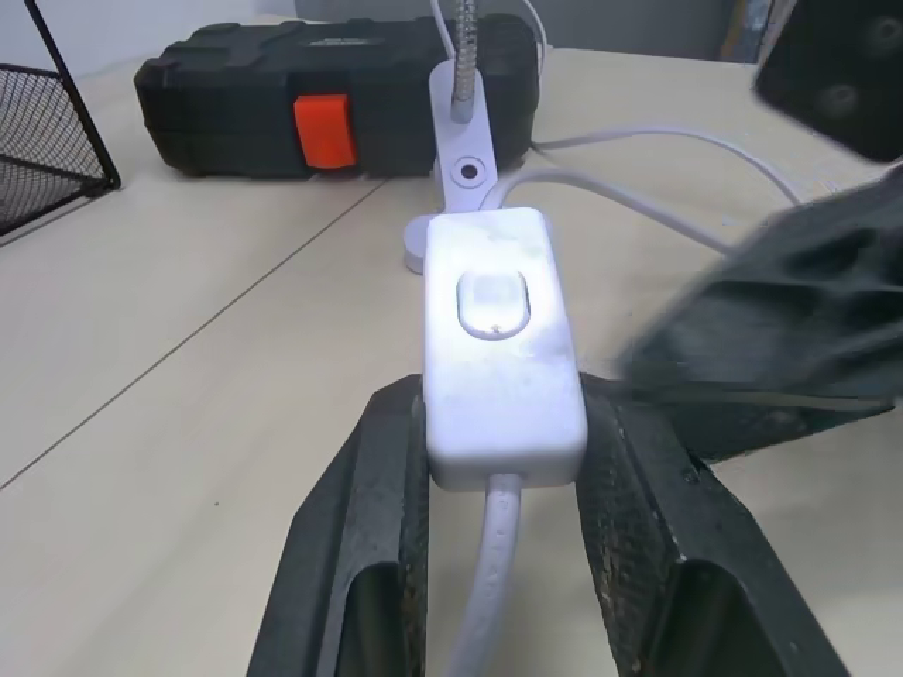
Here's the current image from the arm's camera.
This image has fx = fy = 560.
To fit around the small white oblong switch at (495, 333), the fingers should spread 0.9 inches.
Along the camera's viewing axis, the small white oblong switch at (495, 333) is 3.4 inches out.
